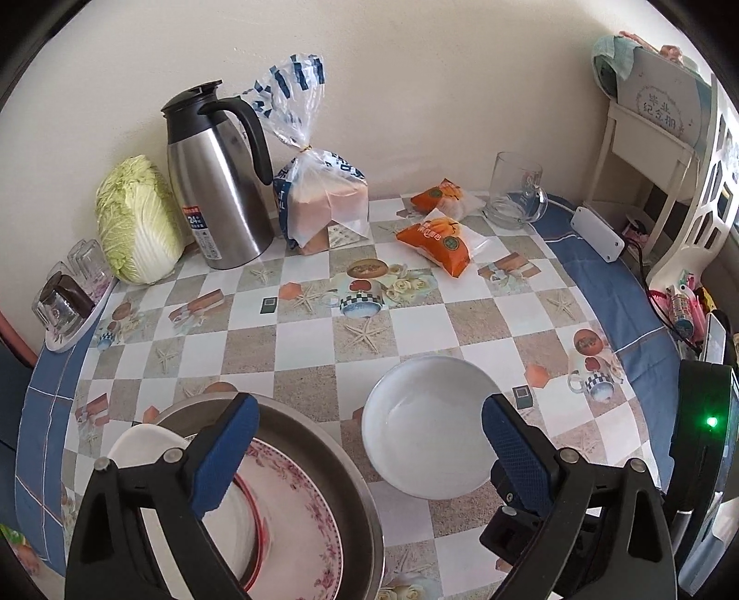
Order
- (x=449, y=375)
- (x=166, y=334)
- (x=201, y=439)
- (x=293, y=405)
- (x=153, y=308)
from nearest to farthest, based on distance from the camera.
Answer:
(x=201, y=439)
(x=449, y=375)
(x=293, y=405)
(x=166, y=334)
(x=153, y=308)

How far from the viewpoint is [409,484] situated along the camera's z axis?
0.588 ft

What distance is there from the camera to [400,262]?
37.9 centimetres

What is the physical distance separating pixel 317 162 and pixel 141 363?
36.2 centimetres

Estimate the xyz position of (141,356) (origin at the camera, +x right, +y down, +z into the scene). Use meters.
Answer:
(-0.322, 0.055, 0.303)

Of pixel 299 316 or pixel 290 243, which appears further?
pixel 290 243

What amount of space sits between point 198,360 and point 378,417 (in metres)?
0.23

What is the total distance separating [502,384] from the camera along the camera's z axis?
10.39 inches

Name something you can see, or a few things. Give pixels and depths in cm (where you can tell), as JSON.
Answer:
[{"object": "steel thermos", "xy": [213, 176], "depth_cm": 29.7}, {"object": "steel basin", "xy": [324, 443], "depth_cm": 18.7}, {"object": "white power strip", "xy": [596, 233], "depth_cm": 38.0}, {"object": "floral plate", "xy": [300, 503], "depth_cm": 17.6}, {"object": "glass mug", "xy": [515, 192]}, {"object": "red-rimmed white bowl", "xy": [139, 446]}]

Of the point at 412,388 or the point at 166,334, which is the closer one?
the point at 412,388

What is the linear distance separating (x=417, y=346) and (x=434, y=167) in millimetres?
358

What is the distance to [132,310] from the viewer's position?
1.171ft

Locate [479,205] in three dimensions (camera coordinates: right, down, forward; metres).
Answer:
(0.191, -0.193, 0.437)

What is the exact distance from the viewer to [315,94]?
0.25m

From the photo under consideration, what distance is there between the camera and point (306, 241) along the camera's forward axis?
0.36 m

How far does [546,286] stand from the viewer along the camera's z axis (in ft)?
1.12

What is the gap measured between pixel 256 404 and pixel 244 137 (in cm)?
36.3

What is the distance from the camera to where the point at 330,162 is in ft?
1.09
